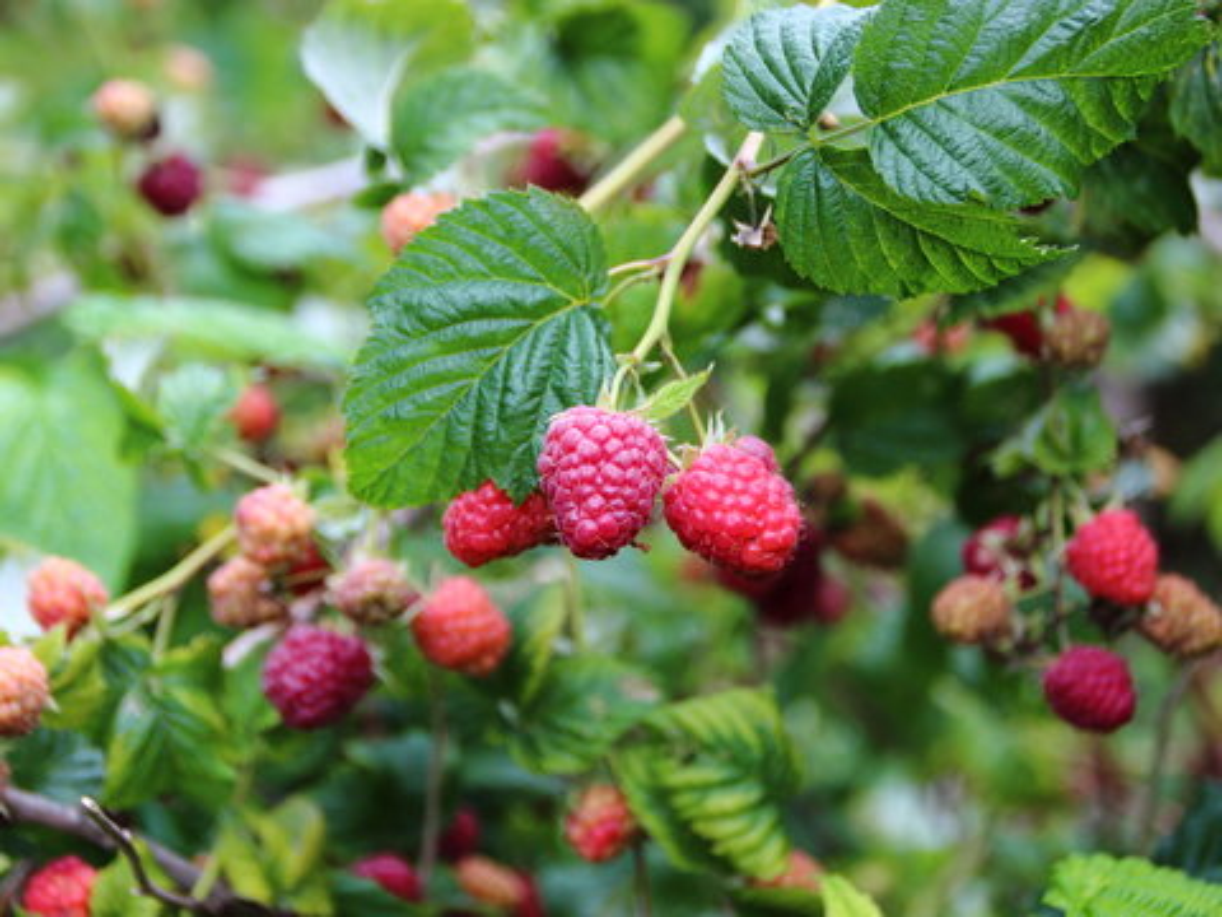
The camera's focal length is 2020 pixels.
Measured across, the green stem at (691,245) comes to 2 millimetres.
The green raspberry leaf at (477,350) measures 32 millimetres across.
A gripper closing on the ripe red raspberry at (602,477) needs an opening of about 19 millimetres.
